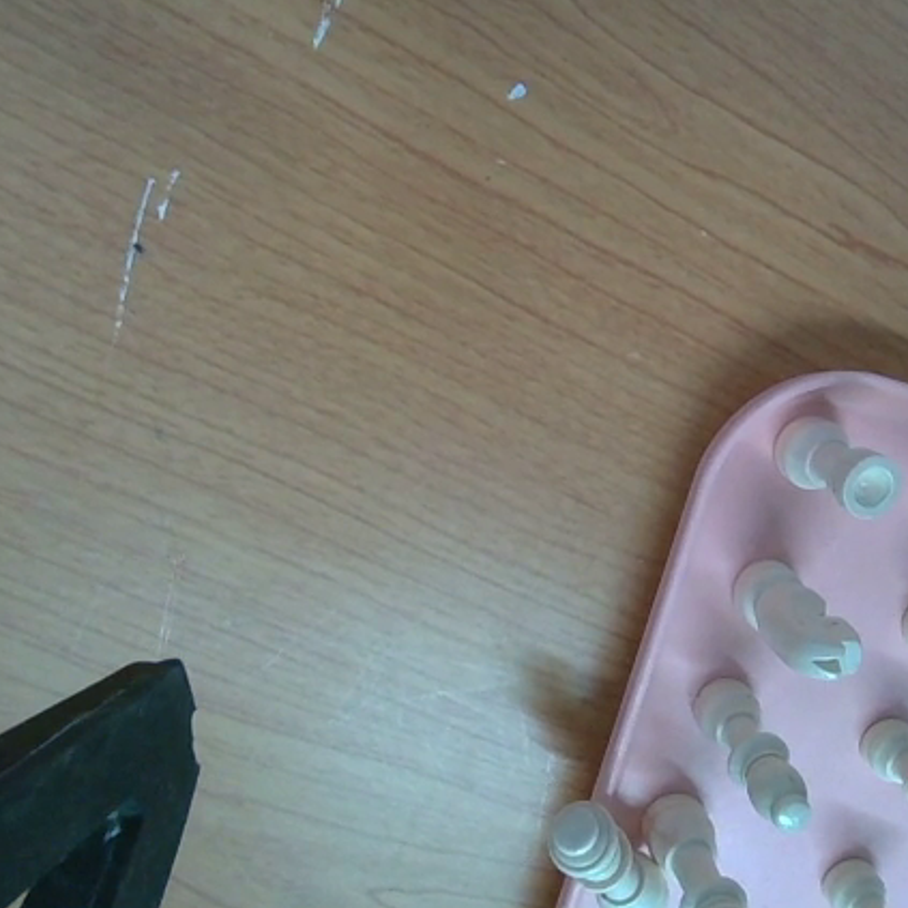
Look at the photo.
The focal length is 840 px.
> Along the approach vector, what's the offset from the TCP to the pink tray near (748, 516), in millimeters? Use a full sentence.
The fingertips would come level with the pink tray near (748, 516) after a forward move of 103 millimeters.
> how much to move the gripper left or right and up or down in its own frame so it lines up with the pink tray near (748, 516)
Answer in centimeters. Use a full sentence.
In gripper coordinates, pointing the fingers straight at the pink tray near (748, 516) calls for a shift of 4.0 centimeters right and 3.7 centimeters down.
